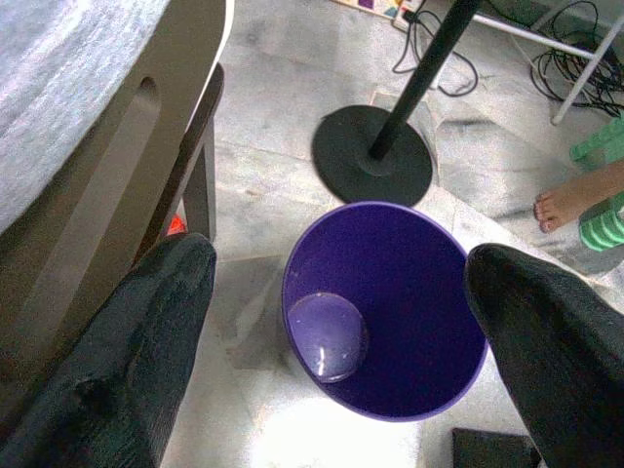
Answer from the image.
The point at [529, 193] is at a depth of 1.01 m.
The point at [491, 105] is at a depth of 1.09 m.
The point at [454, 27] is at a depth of 0.62 m.
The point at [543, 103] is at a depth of 1.15 m.
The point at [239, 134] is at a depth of 0.87 m.
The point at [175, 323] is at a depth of 0.07 m.
